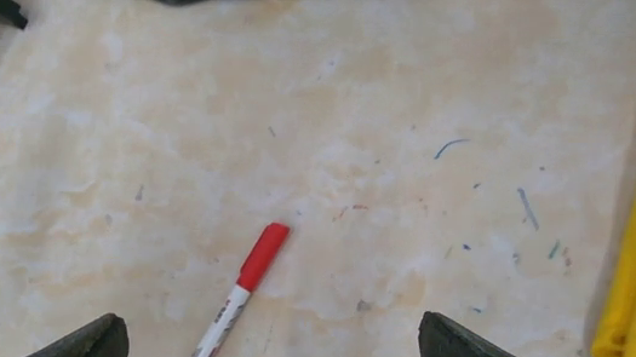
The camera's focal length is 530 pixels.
How far does the arm still need to advance before the fingertips are even with the marker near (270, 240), in centimeters? Return JSON. Answer: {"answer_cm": 11.6}
In the left-right direction, how far is the marker from the fingers, in centimeters? Return JSON. Positive means right. Answer: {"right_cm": -0.5}
